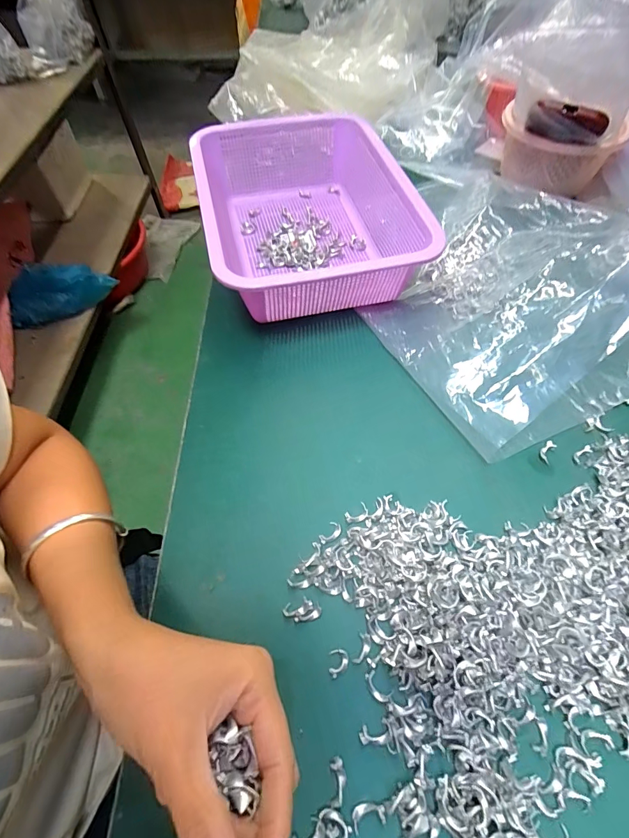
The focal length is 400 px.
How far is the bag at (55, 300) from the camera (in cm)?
109.7
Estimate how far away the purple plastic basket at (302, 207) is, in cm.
45.8
